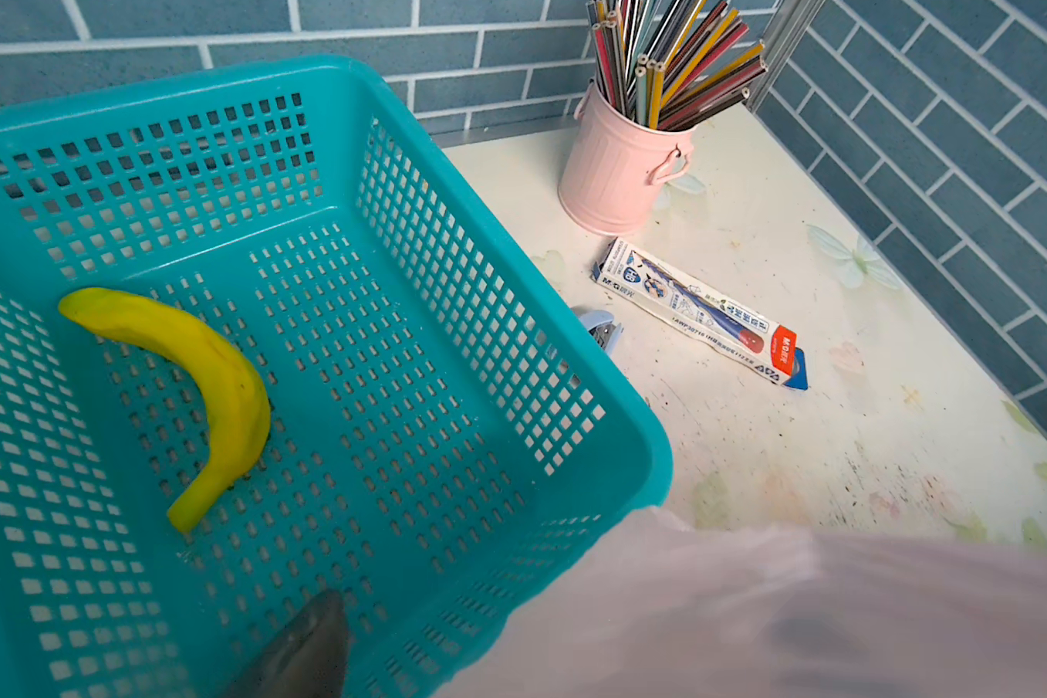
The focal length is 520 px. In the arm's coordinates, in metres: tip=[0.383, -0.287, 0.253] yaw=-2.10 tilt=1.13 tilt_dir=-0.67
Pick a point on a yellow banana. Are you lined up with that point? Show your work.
Yellow banana: at (118, 316)
Spot straight below the gripper: (423, 688)
Error right in the picture ≈ -0.203 m
Error up in the picture ≈ 0.167 m
Picture right, in the arm's axes = (cos(yaw), sin(yaw)) = (cos(-2.10), sin(-2.10)) = (-0.505, -0.863)
Picture up, in the arm's axes = (-sin(yaw), cos(yaw)) = (0.863, -0.505)
Move = error right * picture right + error up * picture up = -0.203 * (-0.505, -0.863) + 0.167 * (0.863, -0.505) = (0.247, 0.091) m
Goal = tip + move = (0.383, -0.287) + (0.247, 0.091) = (0.630, -0.196) m
Distance to move = sqrt(0.247^2 + 0.091^2) = 0.263 m
Lined up (within 0.02 m)? 0.263 >= 0.02, so no
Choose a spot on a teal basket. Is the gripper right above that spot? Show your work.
Teal basket: at (261, 197)
Spot straight below the gripper: (423, 688)
Error right in the picture ≈ -0.158 m
Error up in the picture ≈ 0.275 m
Picture right, in the arm's axes = (cos(yaw), sin(yaw)) = (cos(-2.10), sin(-2.10)) = (-0.505, -0.863)
Picture up, in the arm's axes = (-sin(yaw), cos(yaw)) = (0.863, -0.505)
Move = error right * picture right + error up * picture up = -0.158 * (-0.505, -0.863) + 0.275 * (0.863, -0.505) = (0.317, -0.003) m
Goal = tip + move = (0.383, -0.287) + (0.317, -0.003) = (0.700, -0.290) m
Distance to move = sqrt(0.317^2 + (-0.003)^2) = 0.317 m
Lined up (within 0.02 m)? 0.317 >= 0.02, so no
